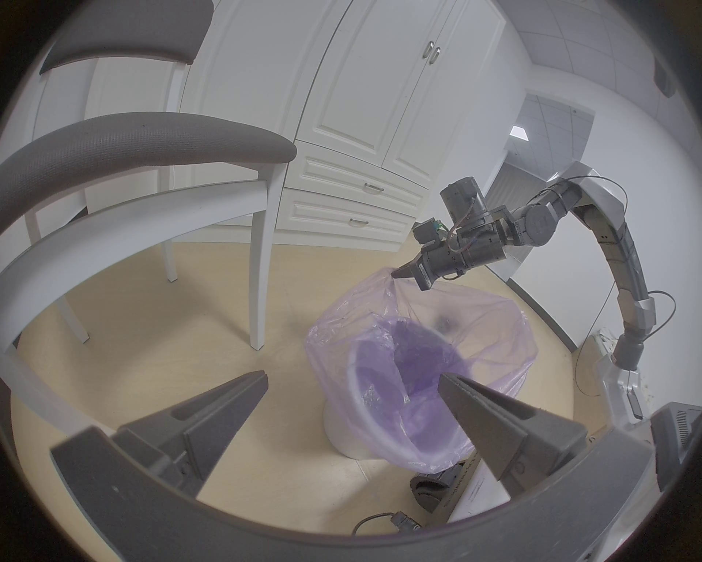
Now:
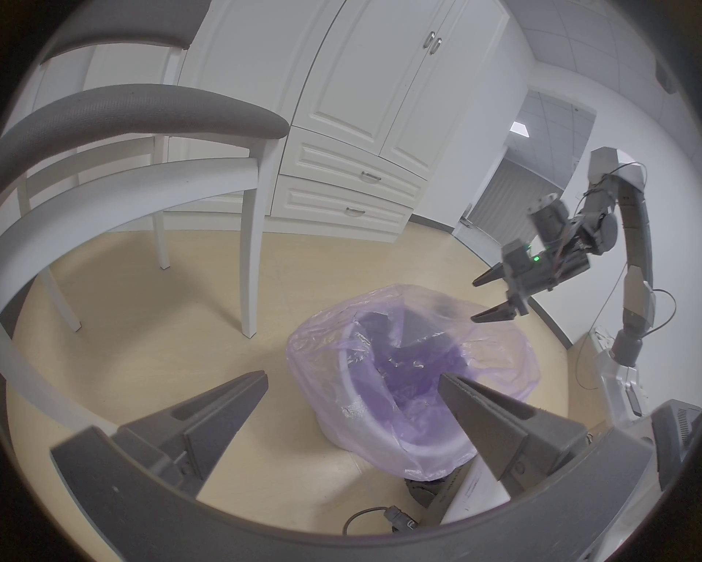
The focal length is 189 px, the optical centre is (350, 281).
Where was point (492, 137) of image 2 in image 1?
[492, 143]
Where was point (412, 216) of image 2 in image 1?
[415, 225]
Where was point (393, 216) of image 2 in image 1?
[396, 225]
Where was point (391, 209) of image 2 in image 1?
[394, 219]
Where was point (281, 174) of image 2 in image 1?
[286, 187]
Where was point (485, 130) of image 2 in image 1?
[485, 136]
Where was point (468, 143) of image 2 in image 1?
[468, 151]
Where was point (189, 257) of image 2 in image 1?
[197, 269]
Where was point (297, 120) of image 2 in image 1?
[301, 135]
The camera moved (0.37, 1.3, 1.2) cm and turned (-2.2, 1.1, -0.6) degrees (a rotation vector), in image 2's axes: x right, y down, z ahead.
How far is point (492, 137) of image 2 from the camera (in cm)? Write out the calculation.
Same point in image 1: (492, 143)
Lens distortion: too large to triangulate
Depth by eye ≈ 150.9 cm
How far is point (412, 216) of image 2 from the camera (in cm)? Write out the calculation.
Same point in image 1: (415, 225)
Lens distortion: small
Without the rotation = (415, 225) rotated by (2.2, -1.1, 0.6) degrees = (412, 218)
Parallax in y = 218 - 216 = 2 px, too small to triangulate
Depth by eye ≈ 191.8 cm
